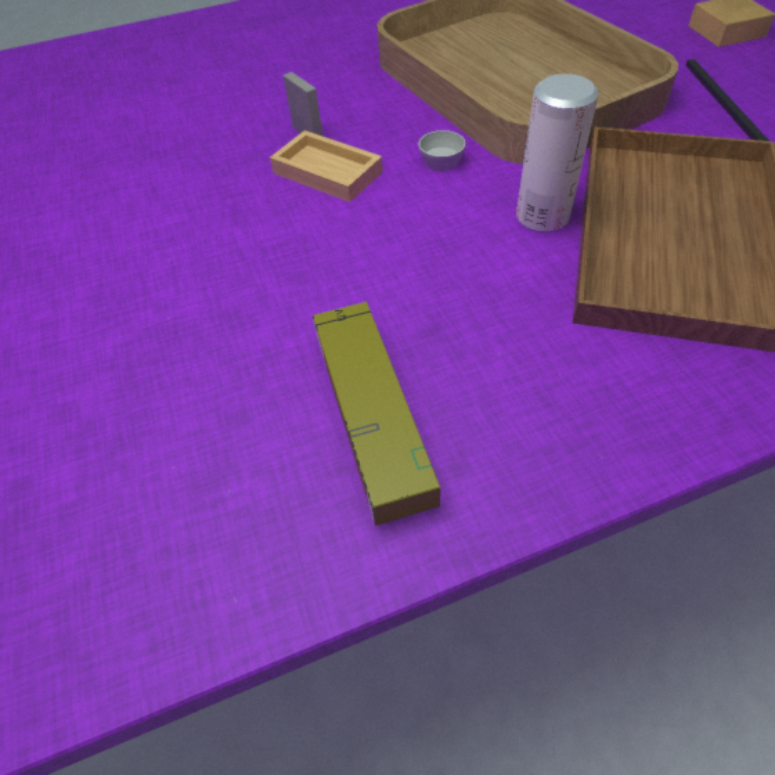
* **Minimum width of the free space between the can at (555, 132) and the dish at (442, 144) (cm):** 9.2 cm
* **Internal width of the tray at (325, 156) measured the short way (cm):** 4.8 cm
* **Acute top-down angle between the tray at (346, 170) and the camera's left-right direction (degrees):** 34 degrees
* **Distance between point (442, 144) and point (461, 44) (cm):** 24.7 cm
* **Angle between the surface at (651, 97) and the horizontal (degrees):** 90 degrees
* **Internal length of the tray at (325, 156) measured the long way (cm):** 9.4 cm
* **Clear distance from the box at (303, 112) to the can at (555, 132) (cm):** 25.6 cm
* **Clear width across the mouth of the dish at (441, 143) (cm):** 4.9 cm
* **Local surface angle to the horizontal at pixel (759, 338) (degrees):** 90 degrees
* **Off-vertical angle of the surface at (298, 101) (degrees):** 0 degrees
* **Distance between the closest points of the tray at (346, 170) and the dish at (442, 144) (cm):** 4.3 cm
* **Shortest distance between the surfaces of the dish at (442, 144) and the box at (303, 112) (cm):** 12.1 cm
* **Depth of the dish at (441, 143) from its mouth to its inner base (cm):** 1.7 cm
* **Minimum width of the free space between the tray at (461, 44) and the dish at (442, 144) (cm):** 3.0 cm
